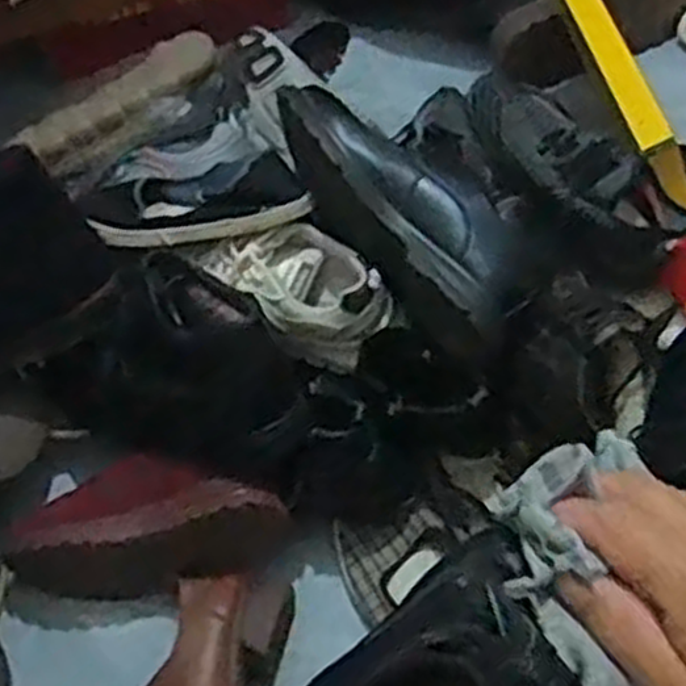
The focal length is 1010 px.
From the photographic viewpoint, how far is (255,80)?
1.018m

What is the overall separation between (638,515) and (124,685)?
57.9 centimetres

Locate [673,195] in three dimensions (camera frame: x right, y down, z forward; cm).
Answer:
(28.3, -12.8, 83.7)

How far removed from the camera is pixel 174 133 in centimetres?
107.6

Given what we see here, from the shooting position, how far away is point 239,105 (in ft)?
3.432

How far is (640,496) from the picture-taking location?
1.313 feet

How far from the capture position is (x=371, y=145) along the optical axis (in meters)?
0.828

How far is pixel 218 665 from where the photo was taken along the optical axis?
788mm

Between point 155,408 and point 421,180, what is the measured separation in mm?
285

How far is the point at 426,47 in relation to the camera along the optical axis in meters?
1.218

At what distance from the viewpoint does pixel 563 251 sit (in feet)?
2.848

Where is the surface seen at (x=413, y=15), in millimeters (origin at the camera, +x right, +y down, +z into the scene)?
(87, -404, 1196)

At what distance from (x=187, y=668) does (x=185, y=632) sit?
2.6 cm

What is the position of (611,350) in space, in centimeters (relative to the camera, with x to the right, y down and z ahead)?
(22.5, 0.4, 83.4)

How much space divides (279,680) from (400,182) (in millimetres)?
412

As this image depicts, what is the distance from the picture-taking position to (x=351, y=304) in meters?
0.823
